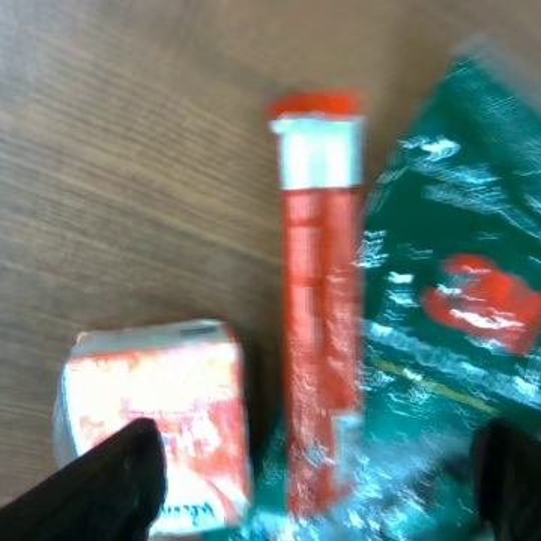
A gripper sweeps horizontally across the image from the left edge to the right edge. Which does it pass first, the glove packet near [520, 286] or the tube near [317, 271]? the tube
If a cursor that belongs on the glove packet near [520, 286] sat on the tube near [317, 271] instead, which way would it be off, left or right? left
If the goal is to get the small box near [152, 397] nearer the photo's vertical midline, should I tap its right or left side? left
